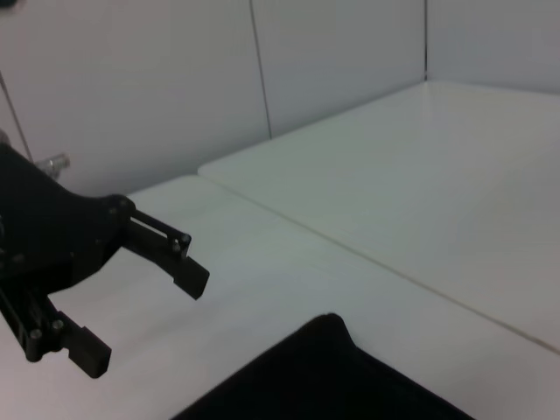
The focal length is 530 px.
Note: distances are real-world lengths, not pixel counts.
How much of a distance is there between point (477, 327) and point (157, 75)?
59.5 cm

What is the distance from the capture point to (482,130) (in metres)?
0.843

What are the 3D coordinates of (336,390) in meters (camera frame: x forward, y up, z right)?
(0.394, -0.133, 0.038)

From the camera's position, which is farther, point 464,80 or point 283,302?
point 464,80

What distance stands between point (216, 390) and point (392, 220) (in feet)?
1.002

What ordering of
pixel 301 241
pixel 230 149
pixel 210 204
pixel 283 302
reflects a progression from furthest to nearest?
1. pixel 230 149
2. pixel 210 204
3. pixel 301 241
4. pixel 283 302

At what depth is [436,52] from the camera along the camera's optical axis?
1063 millimetres

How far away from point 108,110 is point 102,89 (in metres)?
0.032

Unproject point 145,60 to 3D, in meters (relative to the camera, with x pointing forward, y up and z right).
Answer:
(0.794, 0.224, -0.208)

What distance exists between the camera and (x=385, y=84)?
106.2 centimetres

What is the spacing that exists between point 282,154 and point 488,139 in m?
0.318

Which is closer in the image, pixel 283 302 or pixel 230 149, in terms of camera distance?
pixel 283 302

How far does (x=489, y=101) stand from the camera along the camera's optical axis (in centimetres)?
96.8

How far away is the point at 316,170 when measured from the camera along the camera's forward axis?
30.88 inches

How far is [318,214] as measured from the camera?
656mm

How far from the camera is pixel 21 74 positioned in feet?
2.335

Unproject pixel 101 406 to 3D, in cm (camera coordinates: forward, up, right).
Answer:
(41.6, -15.2, -14.3)

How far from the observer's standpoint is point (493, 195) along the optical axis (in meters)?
0.644

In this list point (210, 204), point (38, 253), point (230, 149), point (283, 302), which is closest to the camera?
point (38, 253)

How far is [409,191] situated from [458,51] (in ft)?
1.556

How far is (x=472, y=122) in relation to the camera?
0.878m

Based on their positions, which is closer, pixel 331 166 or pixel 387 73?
pixel 331 166

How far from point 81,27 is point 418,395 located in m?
0.639
